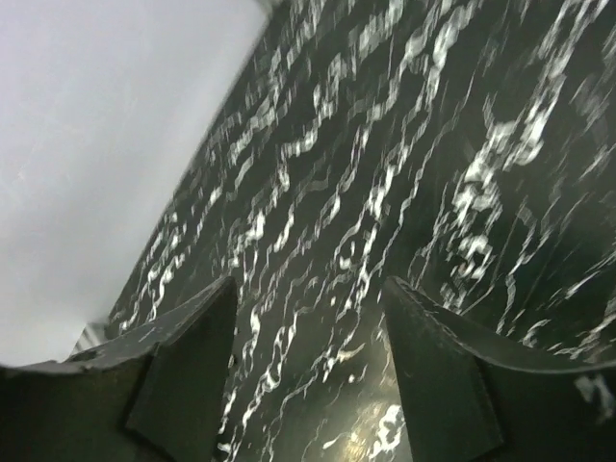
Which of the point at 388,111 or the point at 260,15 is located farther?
the point at 260,15

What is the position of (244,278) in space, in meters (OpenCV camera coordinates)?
(-0.096, 0.063, 0.544)

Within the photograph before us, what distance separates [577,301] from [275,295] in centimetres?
33.3

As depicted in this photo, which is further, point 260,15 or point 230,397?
point 260,15

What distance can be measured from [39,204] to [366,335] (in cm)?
55.0

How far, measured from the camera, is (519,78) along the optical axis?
0.41m

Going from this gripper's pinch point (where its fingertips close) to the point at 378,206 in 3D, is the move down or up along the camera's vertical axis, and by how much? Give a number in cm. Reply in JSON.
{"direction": "up", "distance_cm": 5.4}

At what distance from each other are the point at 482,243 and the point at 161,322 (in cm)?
35.6

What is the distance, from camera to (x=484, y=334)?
0.09m

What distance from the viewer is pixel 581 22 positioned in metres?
0.39

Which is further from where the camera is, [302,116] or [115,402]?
[302,116]

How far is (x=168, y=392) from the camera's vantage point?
80mm

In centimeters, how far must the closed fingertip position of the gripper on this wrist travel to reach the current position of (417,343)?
5.7

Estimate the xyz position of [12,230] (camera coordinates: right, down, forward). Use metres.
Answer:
(-0.469, -0.007, 0.583)

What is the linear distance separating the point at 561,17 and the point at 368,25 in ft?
0.84

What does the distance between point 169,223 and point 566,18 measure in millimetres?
639

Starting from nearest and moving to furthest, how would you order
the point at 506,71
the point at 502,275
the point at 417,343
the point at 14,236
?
the point at 417,343
the point at 502,275
the point at 506,71
the point at 14,236

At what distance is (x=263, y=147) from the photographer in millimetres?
607

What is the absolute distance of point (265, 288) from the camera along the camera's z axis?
518mm

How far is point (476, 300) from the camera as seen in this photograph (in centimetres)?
36.9

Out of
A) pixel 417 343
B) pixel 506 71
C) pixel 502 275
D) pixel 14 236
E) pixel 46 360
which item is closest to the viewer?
pixel 417 343

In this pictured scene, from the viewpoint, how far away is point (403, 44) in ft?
1.69

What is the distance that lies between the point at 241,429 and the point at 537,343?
13.98 inches

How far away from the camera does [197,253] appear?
24.26 inches

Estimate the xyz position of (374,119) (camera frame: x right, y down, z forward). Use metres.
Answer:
(0.084, -0.154, 0.502)

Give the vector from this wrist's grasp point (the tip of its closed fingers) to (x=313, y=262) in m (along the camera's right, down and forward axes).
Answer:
(0.004, 0.016, 0.339)

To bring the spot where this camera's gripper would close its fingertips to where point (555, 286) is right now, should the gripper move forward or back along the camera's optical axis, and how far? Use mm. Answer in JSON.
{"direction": "forward", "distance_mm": 188}
